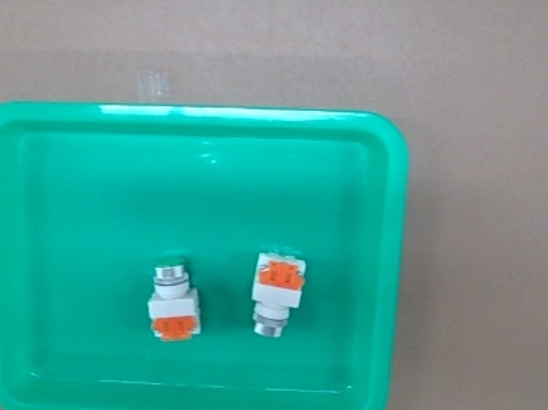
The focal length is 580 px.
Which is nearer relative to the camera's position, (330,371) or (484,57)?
(484,57)

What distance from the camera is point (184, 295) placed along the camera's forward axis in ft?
1.52

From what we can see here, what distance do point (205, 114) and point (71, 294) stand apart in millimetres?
195

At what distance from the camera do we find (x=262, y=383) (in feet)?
1.66

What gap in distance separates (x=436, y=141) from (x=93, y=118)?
10.56 inches

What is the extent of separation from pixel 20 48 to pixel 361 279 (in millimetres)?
333

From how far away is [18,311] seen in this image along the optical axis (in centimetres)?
47.5

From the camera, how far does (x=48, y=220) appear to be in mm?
471

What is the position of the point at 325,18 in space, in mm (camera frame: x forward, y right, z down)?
(451, 39, -143)

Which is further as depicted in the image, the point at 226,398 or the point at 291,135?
the point at 226,398

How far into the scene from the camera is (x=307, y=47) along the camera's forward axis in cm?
45.4

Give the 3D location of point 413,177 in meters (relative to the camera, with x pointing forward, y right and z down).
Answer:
(0.477, 0.111, -0.022)

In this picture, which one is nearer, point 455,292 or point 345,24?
point 345,24

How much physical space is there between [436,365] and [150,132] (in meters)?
0.31

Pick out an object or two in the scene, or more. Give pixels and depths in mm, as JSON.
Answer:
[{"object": "tray", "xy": [68, 234], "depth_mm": 474}, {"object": "buttons", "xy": [175, 303], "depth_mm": 458}]

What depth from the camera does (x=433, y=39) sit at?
45.7 cm

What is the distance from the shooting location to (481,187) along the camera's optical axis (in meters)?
0.48

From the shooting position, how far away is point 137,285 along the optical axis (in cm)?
48.6
